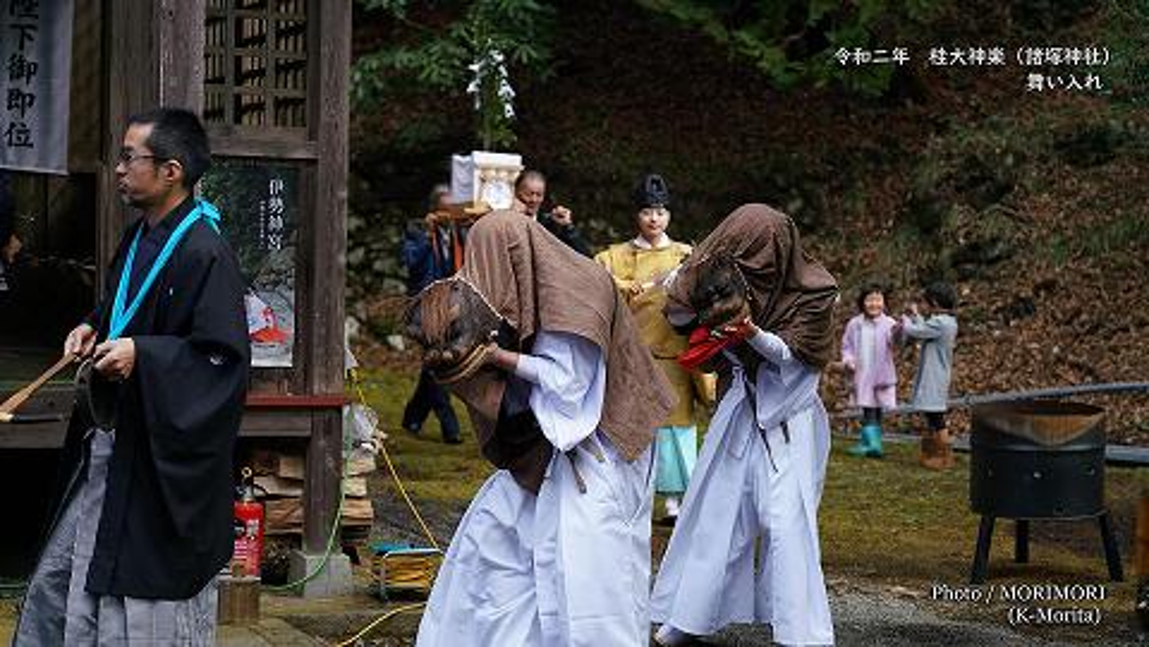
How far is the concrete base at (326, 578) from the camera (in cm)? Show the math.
Edges: (288, 574), (353, 574)
Actual span ≈ 30.0 cm
Apparent span = 353 − 288 = 65 px
Focal length ≈ 2120 px
Distance from the camera = focal length × actual span / apparent span = 2120 × 30.0 / 65 = 978.5 cm
